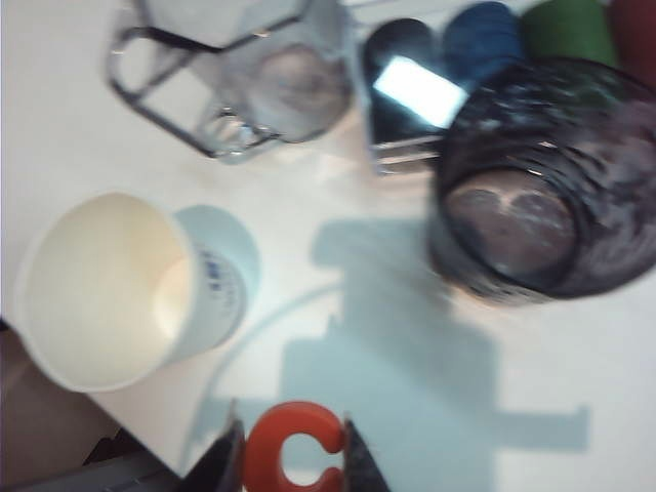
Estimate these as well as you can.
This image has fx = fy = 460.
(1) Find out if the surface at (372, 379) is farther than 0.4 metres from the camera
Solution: No
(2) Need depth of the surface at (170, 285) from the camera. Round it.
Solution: 0.26 metres
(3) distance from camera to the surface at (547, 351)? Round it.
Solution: 0.23 metres
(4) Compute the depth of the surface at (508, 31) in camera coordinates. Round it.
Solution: 0.22 metres
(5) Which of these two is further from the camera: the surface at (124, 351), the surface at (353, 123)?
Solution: The surface at (353, 123)
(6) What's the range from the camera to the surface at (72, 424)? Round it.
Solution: 1.02 metres
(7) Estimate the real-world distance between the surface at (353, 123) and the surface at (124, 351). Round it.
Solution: 0.17 metres
